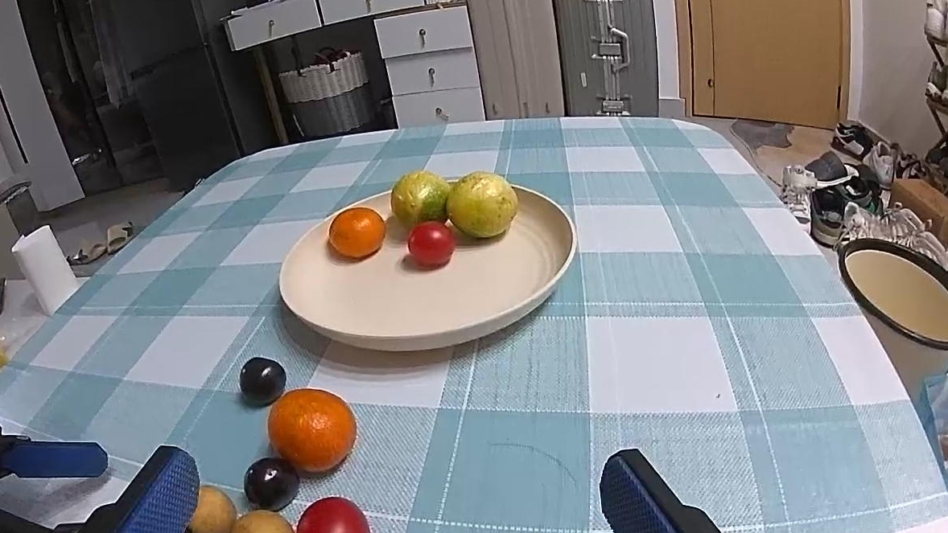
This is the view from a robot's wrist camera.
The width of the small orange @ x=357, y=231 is 0.043 meters.
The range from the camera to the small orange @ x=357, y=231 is 0.350 meters.
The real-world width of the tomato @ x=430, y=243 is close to 0.033 meters.
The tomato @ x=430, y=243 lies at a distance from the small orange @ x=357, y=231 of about 0.059 meters.
